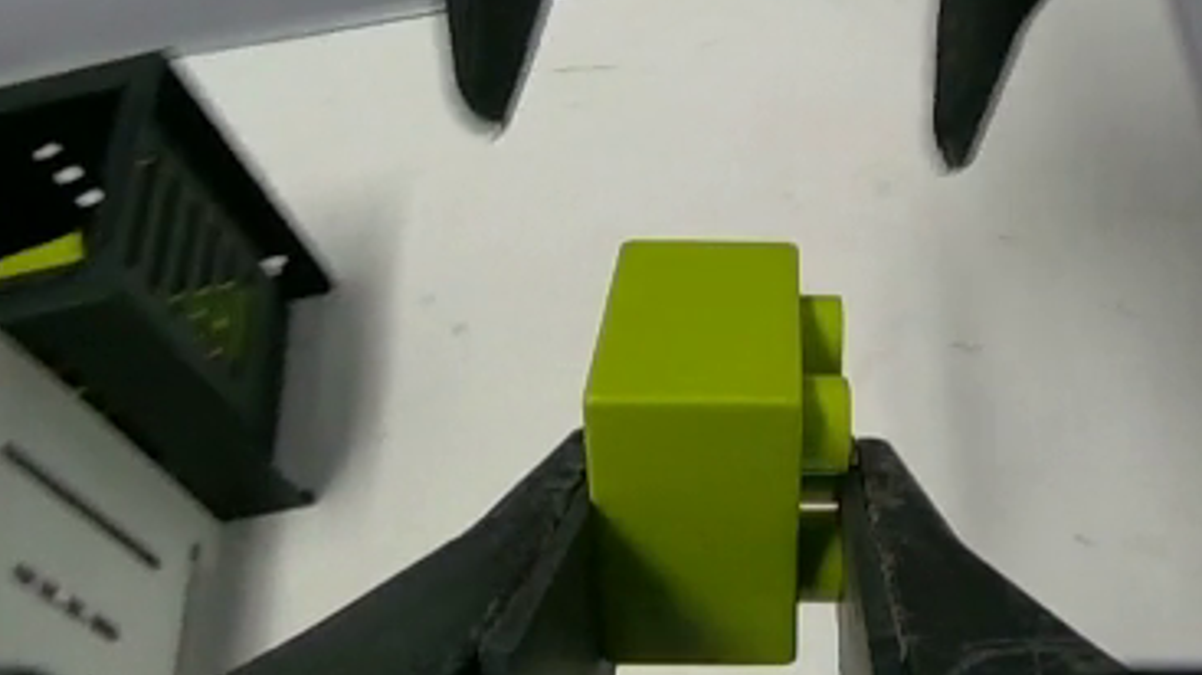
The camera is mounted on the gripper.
Operator: Compared with panning right, does panning the camera left carry less or more chance of the white box at pixel (x=4, y=529) blocking the middle of the view?
[a] more
[b] less
Robot: [a] more
Operator: After exchanging the two side halves of this picture, would the right half contain the part of the white box at pixel (x=4, y=529)?
[a] no
[b] yes
Robot: [b] yes
